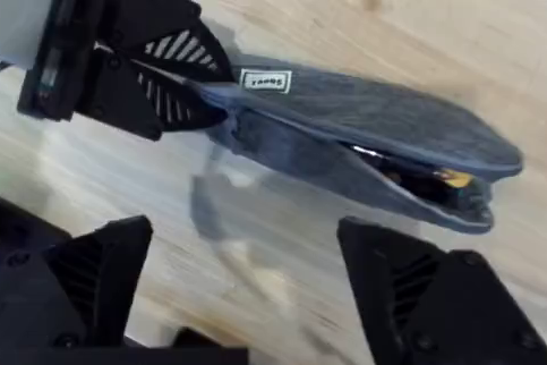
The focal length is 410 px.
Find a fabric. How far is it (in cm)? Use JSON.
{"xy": [285, 129], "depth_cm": 25.9}
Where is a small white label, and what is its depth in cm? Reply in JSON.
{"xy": [255, 78], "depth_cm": 30.1}
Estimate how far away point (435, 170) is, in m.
0.281
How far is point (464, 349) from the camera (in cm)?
10.4
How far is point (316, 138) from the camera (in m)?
0.251
